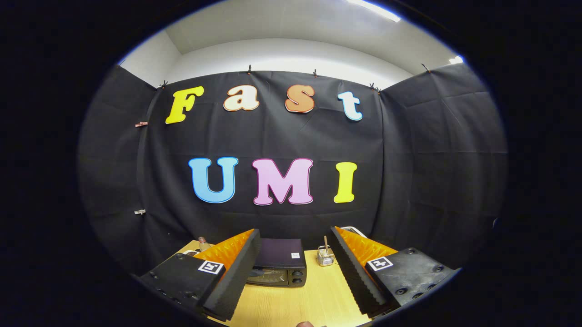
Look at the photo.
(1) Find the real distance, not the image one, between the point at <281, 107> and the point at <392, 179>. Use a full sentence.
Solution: As the crow flies, the point at <281, 107> to the point at <392, 179> is 95.5 centimetres.
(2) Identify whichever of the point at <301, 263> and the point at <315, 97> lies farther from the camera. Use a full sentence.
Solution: Of the point at <301, 263> and the point at <315, 97>, the one sitting further away is the point at <315, 97>.
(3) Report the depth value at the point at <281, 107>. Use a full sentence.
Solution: Relative to the camera, the point at <281, 107> sits at a depth of 85.8 centimetres.
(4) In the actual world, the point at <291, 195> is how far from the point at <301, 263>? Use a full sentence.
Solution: The direct distance between the point at <291, 195> and the point at <301, 263> works out to 48.2 centimetres.
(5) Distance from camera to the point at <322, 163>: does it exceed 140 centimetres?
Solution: no
